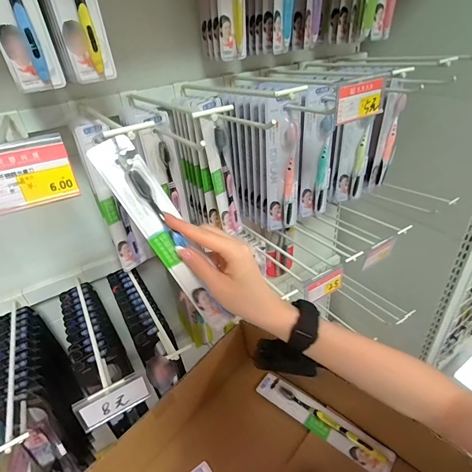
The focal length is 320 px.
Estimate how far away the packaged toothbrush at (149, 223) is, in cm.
33.5
